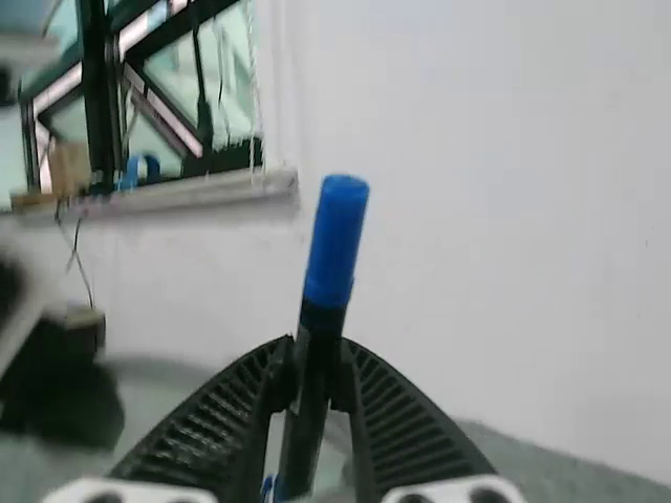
(1) Would you say the spot at (489, 110) sits under 60 centimetres away from the camera? Yes or no?
Solution: yes
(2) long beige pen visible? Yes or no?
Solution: no
(3) Estimate the camera's range to the spot at (309, 81).
Solution: It's about 54.0 centimetres away.
(4) Find a black pen. Give the pixel, then the depth in centimeters. Write "not visible" for anything that's not in the picture.
Solution: (332, 240), 10.7 centimetres
